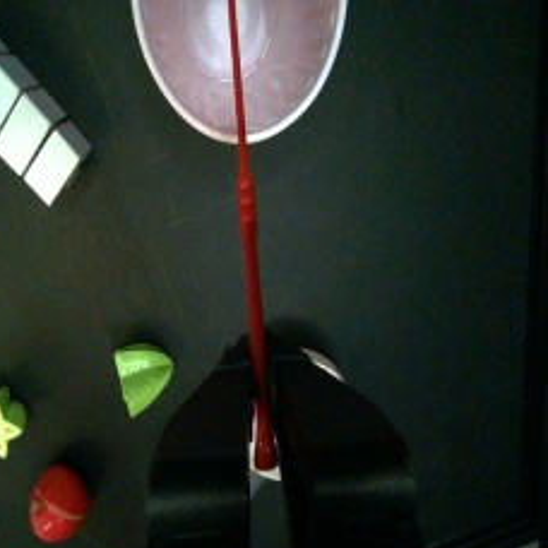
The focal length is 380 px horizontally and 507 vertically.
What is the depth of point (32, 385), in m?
0.343
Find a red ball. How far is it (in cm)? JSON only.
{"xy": [58, 498], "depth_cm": 34.4}
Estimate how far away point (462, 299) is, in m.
0.359
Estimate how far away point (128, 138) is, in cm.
28.9
